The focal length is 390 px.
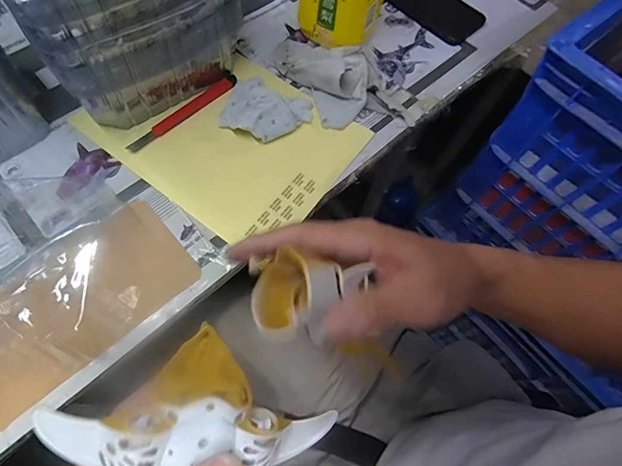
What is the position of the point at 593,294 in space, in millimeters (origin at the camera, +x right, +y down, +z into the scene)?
(223, 48, 323)

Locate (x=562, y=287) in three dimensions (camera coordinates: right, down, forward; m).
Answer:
(0.192, 0.042, 0.312)

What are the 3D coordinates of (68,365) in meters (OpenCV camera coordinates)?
(-0.201, 0.110, 0.316)

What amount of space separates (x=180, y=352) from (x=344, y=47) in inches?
16.41

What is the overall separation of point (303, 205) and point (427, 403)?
26.2cm

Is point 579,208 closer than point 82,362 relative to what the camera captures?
No

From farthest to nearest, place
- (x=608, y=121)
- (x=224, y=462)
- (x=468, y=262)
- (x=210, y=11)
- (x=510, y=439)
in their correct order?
(x=608, y=121) → (x=210, y=11) → (x=510, y=439) → (x=468, y=262) → (x=224, y=462)

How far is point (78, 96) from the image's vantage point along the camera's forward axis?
0.372m

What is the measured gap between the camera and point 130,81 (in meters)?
0.379

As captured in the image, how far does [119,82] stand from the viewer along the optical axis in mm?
372

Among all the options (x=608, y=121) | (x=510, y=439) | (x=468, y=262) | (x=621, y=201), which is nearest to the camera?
(x=468, y=262)

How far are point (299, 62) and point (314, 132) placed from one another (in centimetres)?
9.2

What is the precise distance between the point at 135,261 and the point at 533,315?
348mm

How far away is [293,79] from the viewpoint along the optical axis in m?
0.479

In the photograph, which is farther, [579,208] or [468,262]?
[579,208]

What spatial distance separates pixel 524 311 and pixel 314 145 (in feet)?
0.856

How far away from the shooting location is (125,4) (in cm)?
31.7

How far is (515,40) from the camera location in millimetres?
553

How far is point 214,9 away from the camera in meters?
0.382

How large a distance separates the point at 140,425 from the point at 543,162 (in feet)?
1.780

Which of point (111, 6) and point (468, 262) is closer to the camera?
point (468, 262)

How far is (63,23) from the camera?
300 mm

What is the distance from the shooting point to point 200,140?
17.05 inches
